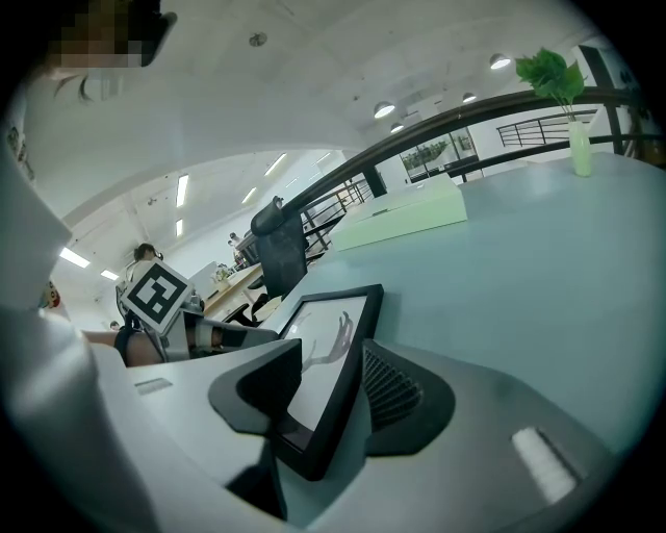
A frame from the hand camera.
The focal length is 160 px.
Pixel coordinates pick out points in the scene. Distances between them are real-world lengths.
distance between point (385, 131) and point (271, 129) ... 4.450 meters.
point (429, 255) depth (from camera) ... 0.207 meters.
point (276, 209) camera range ... 0.832 meters.
point (235, 292) distance from viewpoint ... 1.031 meters.
